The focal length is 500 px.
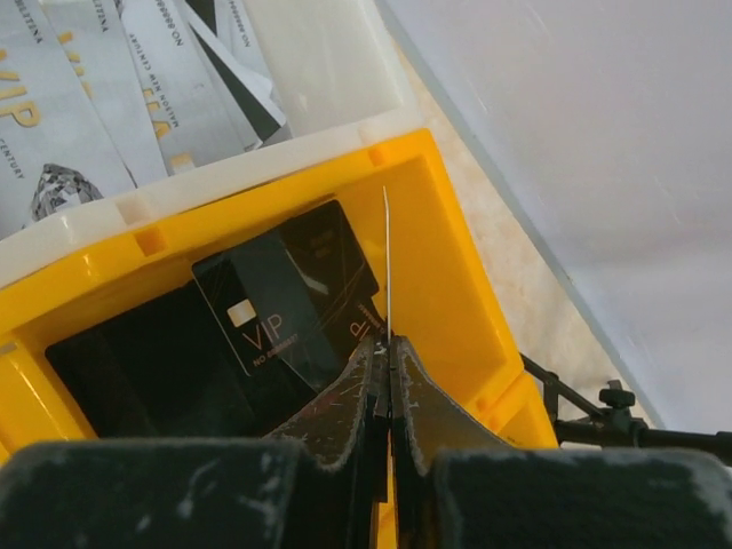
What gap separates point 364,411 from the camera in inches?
3.50

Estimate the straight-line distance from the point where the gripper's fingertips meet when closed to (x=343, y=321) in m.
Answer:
0.101

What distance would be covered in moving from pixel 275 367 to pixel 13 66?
148mm

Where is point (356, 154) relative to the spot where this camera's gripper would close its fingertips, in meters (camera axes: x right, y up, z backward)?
(-0.010, 0.066, -0.036)

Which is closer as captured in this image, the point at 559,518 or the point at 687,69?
the point at 559,518

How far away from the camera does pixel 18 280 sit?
135 mm

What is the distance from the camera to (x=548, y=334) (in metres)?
0.370

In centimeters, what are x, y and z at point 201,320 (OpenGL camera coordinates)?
(-6.8, -1.9, -21.1)

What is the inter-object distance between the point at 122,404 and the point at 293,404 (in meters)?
0.069

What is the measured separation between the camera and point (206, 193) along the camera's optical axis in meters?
0.151

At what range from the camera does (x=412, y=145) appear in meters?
0.200

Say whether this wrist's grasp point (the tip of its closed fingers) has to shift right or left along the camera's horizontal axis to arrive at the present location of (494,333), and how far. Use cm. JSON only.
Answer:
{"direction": "right", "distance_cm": 5.1}

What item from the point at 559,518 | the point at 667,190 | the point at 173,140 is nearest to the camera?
the point at 559,518

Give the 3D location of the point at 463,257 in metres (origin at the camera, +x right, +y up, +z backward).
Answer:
(0.043, 0.007, -0.212)

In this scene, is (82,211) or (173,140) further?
(173,140)

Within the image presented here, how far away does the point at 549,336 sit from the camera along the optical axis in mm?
370

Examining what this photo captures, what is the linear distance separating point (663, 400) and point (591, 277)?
0.164m

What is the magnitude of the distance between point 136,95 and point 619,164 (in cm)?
27.6

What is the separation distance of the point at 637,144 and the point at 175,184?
0.272 meters

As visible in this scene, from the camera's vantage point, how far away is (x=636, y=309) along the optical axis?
39.3 cm

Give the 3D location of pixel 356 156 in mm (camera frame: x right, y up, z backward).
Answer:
(-3, 44, -184)

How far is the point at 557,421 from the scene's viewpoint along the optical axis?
0.332 meters

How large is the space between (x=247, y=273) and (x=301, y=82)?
94 mm

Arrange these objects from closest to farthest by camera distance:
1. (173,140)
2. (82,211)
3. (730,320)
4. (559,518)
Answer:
(559,518) → (82,211) → (173,140) → (730,320)

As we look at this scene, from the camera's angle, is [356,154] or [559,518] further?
[356,154]

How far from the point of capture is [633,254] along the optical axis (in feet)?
1.158

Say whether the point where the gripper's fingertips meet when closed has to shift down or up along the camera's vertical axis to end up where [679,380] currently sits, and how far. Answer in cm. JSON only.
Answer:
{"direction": "down", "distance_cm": 7.3}
